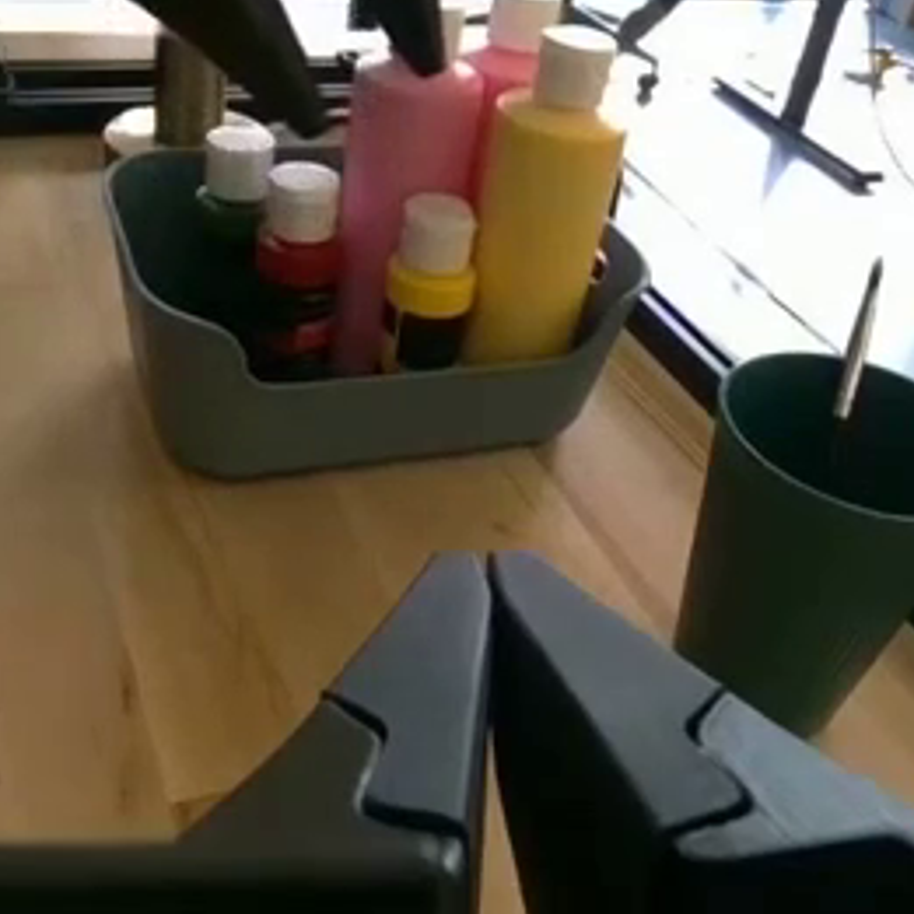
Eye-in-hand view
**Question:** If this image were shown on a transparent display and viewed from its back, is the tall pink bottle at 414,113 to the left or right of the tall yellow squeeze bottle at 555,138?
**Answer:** right

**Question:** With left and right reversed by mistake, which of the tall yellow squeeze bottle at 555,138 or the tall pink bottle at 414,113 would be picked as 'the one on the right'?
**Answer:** the tall pink bottle

